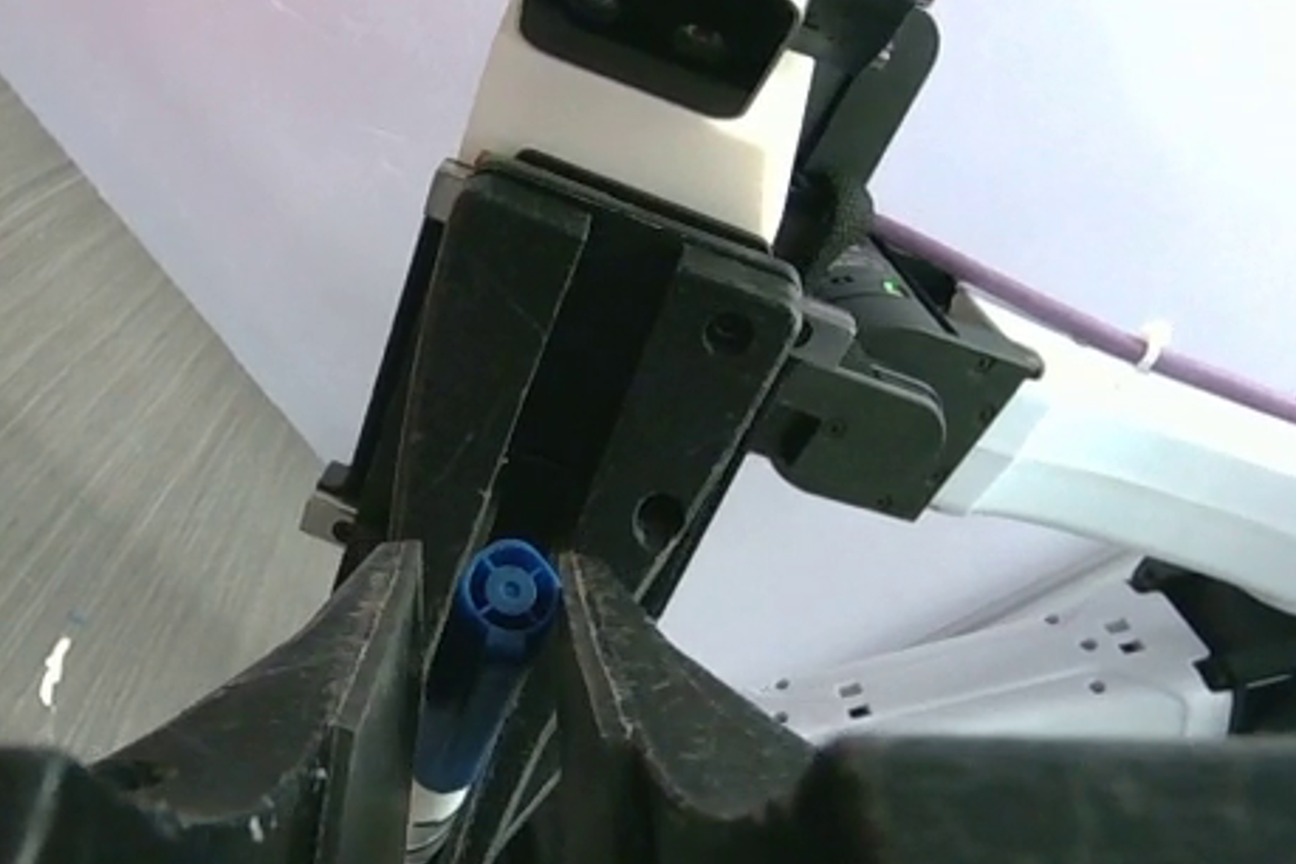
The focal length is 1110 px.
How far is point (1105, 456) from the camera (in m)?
0.323
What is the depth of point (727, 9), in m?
0.163
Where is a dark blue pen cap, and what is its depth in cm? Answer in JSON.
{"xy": [506, 597], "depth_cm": 13.0}
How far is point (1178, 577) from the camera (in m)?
0.412
